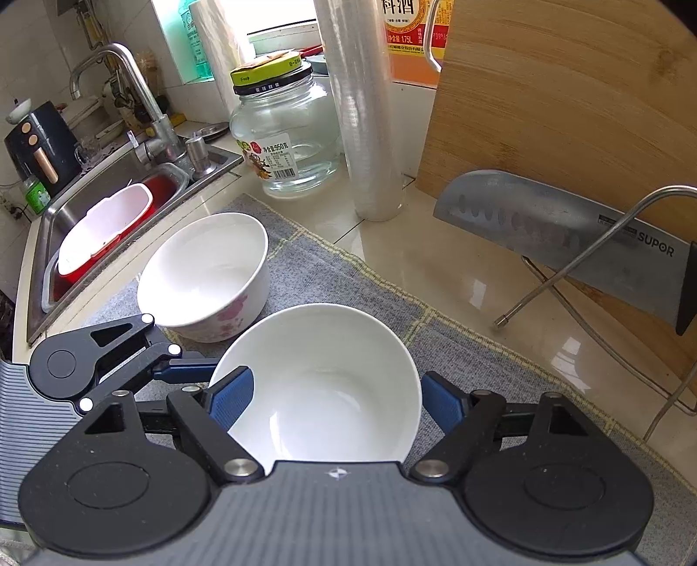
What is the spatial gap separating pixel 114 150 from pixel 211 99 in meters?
0.439

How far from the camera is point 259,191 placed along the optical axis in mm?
367

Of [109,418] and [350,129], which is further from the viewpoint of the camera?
[350,129]

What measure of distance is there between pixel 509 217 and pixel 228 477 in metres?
0.190

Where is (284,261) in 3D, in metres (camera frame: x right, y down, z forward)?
(-0.046, -0.032, 0.282)

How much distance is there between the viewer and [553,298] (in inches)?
8.22

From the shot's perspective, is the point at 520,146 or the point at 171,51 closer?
the point at 520,146

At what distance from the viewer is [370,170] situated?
0.840 ft

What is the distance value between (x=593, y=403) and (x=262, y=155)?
1.168 feet

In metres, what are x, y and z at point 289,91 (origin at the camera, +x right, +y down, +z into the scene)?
(-0.045, -0.197, 0.261)

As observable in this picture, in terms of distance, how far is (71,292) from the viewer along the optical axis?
12.64 inches

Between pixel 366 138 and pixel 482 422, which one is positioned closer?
pixel 482 422

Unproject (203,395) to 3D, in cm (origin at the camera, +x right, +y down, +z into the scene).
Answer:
(-4.4, 3.2, 9.8)

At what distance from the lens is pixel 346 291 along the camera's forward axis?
24.5 centimetres

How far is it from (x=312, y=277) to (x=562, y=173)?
0.196 metres

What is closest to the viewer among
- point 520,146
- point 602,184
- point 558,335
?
point 602,184

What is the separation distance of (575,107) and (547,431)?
0.162 metres

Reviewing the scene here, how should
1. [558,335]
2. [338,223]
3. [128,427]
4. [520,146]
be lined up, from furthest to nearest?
[338,223]
[558,335]
[520,146]
[128,427]

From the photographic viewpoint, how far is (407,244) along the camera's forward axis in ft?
0.889

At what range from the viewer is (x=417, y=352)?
20.4 cm

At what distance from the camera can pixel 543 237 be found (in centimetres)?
15.7

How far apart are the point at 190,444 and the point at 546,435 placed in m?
0.085

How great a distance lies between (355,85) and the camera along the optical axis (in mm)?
199
